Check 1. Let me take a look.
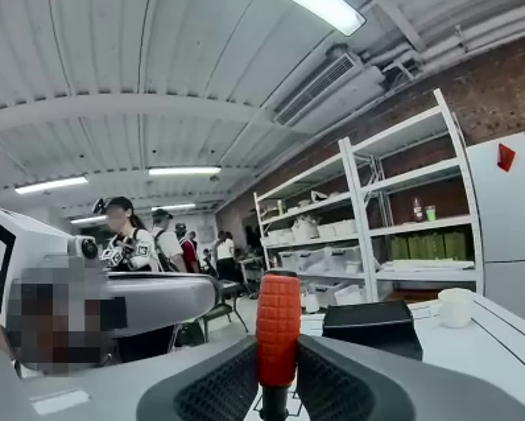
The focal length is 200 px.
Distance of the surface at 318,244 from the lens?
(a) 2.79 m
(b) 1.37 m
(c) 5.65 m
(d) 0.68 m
a
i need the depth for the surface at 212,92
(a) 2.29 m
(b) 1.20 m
a
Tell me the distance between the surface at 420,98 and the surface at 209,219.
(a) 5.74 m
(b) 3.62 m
a
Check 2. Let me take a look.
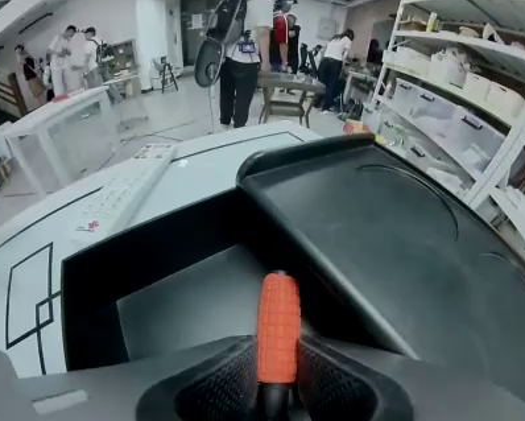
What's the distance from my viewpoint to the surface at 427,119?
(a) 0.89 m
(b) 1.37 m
b
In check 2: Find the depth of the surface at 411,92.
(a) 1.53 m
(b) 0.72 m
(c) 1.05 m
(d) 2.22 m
a
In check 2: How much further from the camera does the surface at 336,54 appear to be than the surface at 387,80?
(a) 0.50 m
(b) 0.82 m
a
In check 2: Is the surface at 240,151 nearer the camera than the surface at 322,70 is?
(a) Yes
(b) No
a
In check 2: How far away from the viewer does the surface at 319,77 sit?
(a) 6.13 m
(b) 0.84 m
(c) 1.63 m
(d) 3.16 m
d
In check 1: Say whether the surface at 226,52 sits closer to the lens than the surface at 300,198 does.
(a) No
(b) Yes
b
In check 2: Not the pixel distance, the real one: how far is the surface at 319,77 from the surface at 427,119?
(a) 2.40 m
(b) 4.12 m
a
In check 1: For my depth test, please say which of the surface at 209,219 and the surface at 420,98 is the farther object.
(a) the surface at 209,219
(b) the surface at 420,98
a
